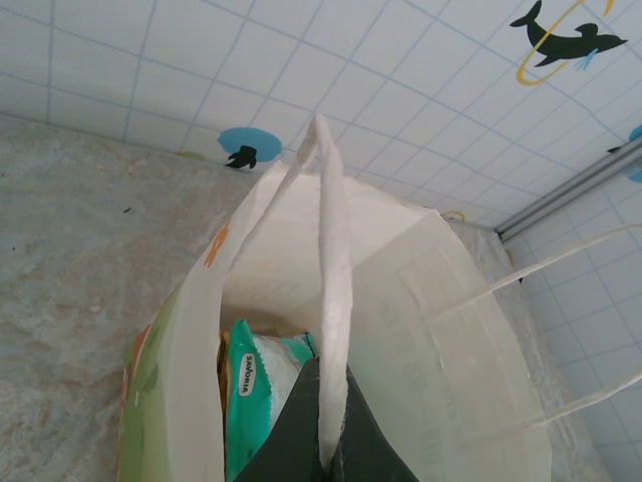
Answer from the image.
Input: How close are the fingertips to the bag seen at (439,371), distance-wise?
(a) 8.5 centimetres
(b) 78.4 centimetres
(c) 37.4 centimetres
(d) 17.8 centimetres
Output: d
